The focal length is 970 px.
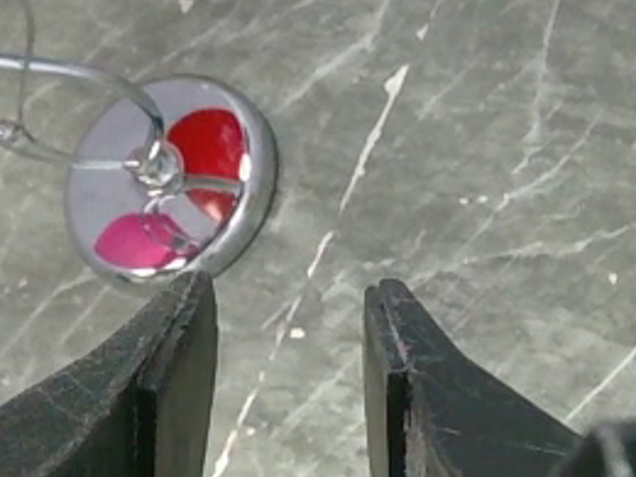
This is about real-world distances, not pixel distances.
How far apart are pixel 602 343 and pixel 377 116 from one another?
19.1 cm

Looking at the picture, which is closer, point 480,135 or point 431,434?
point 431,434

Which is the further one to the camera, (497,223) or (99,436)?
(497,223)

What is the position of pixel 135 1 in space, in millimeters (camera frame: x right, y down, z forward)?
(-132, -172, 688)

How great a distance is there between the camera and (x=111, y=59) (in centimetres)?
67.9

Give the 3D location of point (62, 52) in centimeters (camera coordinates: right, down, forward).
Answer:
(-18.7, -13.6, 69.9)

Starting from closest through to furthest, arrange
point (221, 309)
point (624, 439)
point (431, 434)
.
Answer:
point (624, 439) → point (431, 434) → point (221, 309)

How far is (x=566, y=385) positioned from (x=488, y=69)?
0.625 feet

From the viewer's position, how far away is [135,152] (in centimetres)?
59.1

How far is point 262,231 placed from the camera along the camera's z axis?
1.927 ft

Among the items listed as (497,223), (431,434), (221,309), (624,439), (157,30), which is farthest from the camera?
(157,30)

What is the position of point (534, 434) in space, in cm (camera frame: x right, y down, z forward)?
(1.9, 1.7, 8.4)

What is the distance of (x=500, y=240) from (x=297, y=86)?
6.74 inches

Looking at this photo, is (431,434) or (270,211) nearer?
(431,434)

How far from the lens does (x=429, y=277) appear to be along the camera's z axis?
1.765ft

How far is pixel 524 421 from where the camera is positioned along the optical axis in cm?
8.8

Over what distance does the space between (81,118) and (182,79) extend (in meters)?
0.093

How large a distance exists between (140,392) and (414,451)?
0.031m

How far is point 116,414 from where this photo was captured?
91 millimetres

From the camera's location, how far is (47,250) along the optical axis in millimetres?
645

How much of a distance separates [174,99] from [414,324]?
0.522 metres

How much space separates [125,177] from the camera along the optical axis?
2.017 ft

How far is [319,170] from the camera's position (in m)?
0.587
